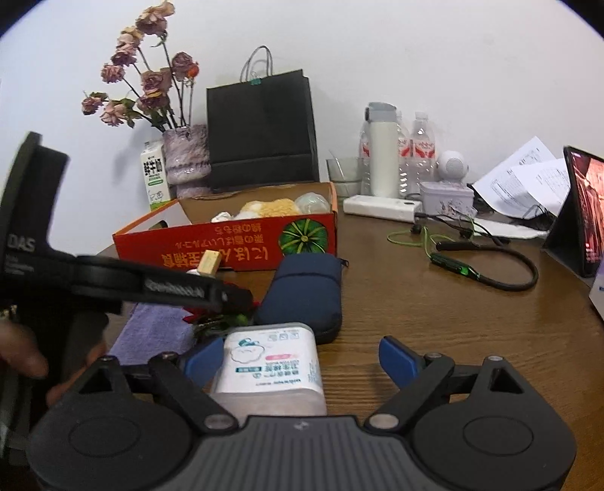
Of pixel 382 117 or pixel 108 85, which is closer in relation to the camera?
pixel 382 117

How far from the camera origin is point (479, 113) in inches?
21.30

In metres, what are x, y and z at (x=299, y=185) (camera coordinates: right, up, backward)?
(-0.007, 0.165, -0.520)

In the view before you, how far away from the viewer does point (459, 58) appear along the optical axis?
1.583 ft

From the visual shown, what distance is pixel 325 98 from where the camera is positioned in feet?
2.012

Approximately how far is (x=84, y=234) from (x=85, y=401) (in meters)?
1.281

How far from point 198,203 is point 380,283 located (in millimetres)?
422

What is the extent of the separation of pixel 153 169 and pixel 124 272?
70.7 centimetres

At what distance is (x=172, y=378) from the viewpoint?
0.238 ft

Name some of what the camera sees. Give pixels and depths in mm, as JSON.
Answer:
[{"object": "white wipes pack", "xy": [270, 362], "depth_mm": 152}]

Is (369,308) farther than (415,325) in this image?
Yes

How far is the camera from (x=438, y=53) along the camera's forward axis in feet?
1.616

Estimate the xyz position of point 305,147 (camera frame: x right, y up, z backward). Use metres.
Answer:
(0.006, 0.275, -0.579)

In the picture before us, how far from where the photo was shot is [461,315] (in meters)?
0.236

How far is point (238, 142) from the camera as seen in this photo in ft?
1.967

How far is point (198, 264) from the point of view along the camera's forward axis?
331 mm

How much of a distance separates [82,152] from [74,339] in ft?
3.706

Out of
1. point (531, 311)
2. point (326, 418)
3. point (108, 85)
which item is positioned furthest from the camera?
point (108, 85)
